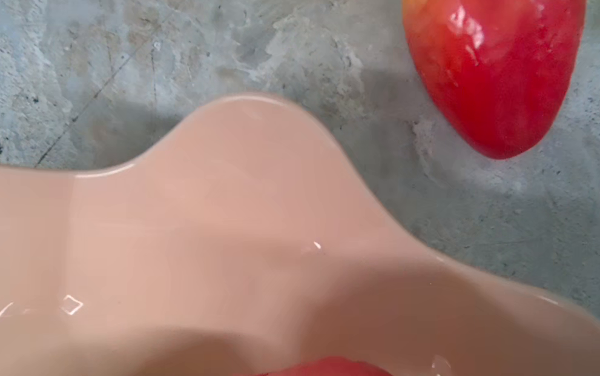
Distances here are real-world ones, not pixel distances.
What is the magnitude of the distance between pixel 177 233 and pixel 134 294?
0.03 meters

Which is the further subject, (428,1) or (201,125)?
(428,1)

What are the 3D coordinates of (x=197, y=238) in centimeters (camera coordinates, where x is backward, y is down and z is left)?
(-12.5, 1.5, 3.1)

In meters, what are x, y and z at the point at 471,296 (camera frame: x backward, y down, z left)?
(-0.101, 0.027, -0.044)

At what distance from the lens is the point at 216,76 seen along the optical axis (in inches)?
7.09

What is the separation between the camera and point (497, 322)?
9.8 cm

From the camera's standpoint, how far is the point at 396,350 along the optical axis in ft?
0.39

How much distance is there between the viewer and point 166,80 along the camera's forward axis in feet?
0.59

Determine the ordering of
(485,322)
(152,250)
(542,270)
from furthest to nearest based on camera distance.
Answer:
(542,270), (152,250), (485,322)

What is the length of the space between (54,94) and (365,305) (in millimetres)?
155

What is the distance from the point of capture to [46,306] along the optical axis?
0.13 metres

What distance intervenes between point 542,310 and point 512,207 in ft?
0.25

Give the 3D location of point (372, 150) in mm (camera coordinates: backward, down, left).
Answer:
(-168, -13, -30)

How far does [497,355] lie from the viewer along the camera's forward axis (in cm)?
10.0

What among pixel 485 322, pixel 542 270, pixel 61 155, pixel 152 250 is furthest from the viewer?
pixel 61 155

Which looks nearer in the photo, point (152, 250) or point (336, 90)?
point (152, 250)

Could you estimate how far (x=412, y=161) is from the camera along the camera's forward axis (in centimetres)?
16.5

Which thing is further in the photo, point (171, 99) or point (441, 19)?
point (171, 99)

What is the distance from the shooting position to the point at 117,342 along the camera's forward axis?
0.456ft

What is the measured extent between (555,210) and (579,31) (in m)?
0.06

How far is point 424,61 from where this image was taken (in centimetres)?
14.7

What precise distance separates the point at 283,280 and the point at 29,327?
83mm
